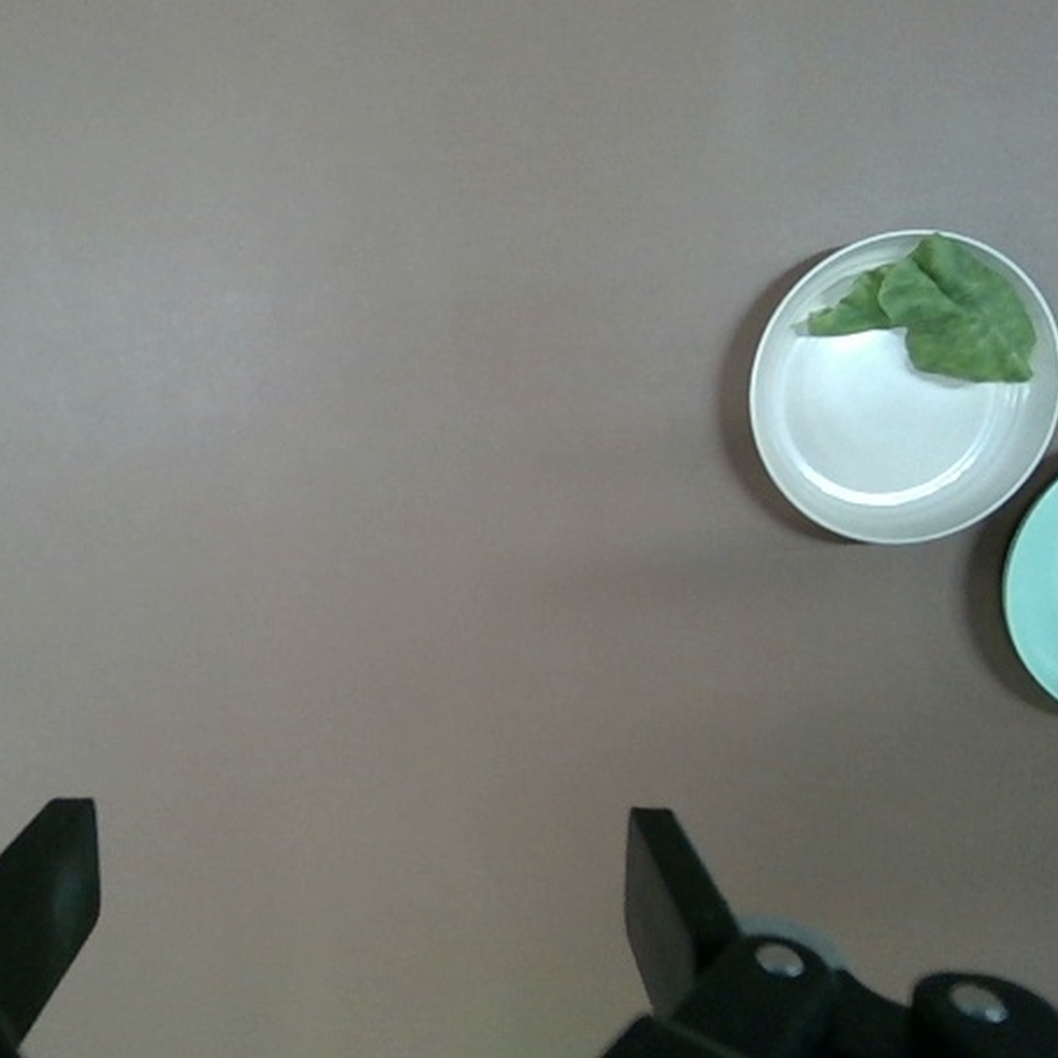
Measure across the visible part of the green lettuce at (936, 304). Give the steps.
Actual span ~ 11.6 cm
Endpoints: (857, 279), (1036, 336)
Apparent span = sqrt((1036 - 857)**2 + (336 - 279)**2) = 188 px
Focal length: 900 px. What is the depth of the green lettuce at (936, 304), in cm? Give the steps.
Distance = focal length * actual span / apparent span = 900 * 11.6 / 188 = 55.5 cm
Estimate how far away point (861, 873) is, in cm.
64.0
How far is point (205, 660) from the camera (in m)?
0.629
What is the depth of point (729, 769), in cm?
63.2
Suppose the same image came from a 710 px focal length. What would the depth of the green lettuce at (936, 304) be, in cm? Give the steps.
Distance = focal length * actual span / apparent span = 710 * 11.6 / 188 = 43.8 cm
